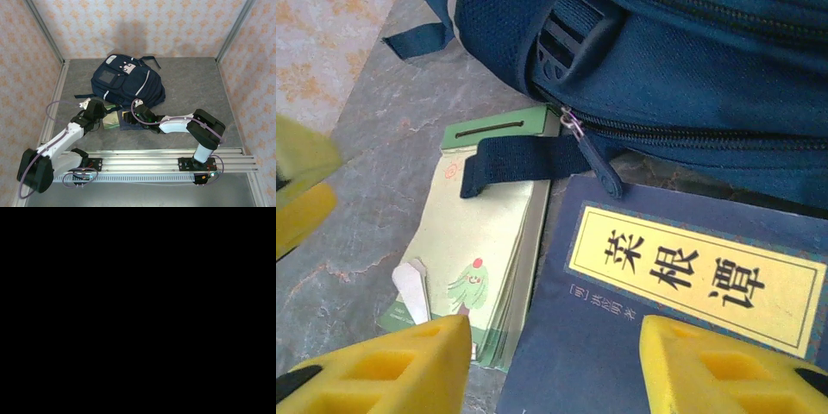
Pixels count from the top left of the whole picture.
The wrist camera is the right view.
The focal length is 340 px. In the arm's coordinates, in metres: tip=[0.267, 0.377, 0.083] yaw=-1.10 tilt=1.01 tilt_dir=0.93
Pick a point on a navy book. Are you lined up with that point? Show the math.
Navy book: pixel (664, 302)
Going straight down, the gripper lands at: (633, 336)
Gap right in the picture ≈ 0.014 m
Gap up in the picture ≈ 0.012 m
Picture right, in the arm's axes = (cos(yaw), sin(yaw)) = (cos(-1.10), sin(-1.10)) = (0.454, -0.891)
Picture up, in the arm's axes = (-sin(yaw), cos(yaw)) = (0.891, 0.454)
Move = gap right * picture right + gap up * picture up = 0.014 * (0.454, -0.891) + 0.012 * (0.891, 0.454) = (0.017, -0.007) m
Goal = tip + move = (0.267, 0.377) + (0.017, -0.007) = (0.284, 0.370) m
Distance to move = sqrt(0.017^2 + (-0.007)^2) = 0.018 m
Lined up (within 0.02 m)? 0.018 < 0.02, so yes
